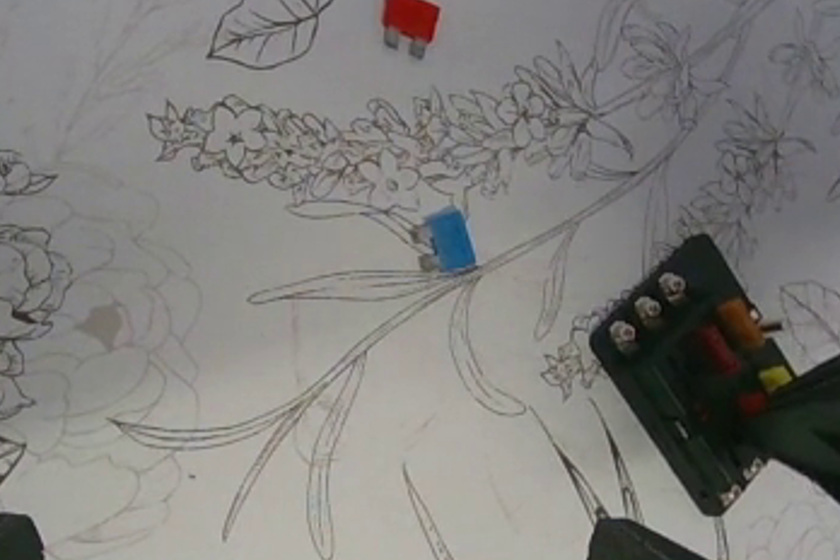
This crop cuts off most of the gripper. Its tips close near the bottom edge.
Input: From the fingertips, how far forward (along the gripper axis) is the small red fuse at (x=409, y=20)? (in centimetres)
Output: 22.2
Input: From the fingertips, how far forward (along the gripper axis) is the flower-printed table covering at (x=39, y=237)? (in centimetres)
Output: 12.8
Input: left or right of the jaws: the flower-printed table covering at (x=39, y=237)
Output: left
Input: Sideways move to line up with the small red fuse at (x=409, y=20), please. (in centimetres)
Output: 3.5 to the right
